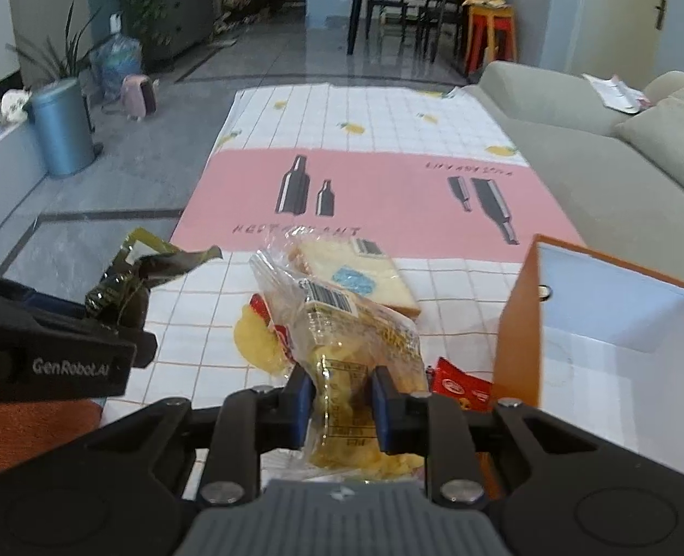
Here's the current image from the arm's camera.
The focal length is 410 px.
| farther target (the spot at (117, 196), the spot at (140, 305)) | the spot at (117, 196) |
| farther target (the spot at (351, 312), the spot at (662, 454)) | the spot at (662, 454) |
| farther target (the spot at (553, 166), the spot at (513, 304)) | the spot at (553, 166) |
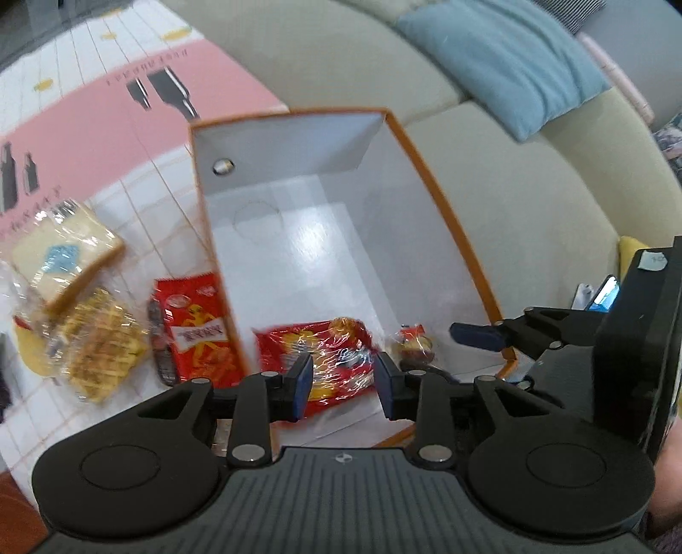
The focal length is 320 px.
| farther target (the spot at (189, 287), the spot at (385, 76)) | the spot at (385, 76) |
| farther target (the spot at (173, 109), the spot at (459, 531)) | the spot at (173, 109) |
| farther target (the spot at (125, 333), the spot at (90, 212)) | the spot at (90, 212) |
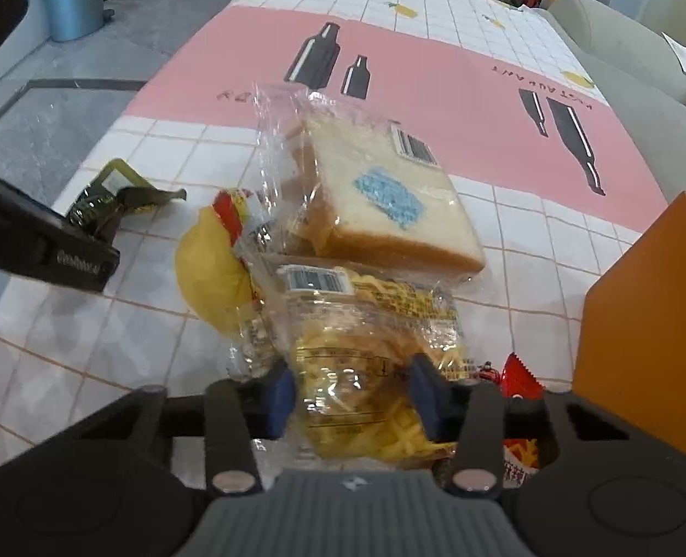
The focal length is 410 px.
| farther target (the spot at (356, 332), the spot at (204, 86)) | the spot at (204, 86) |
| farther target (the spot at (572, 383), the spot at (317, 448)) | the spot at (572, 383) |
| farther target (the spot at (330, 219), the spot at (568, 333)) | the spot at (568, 333) |
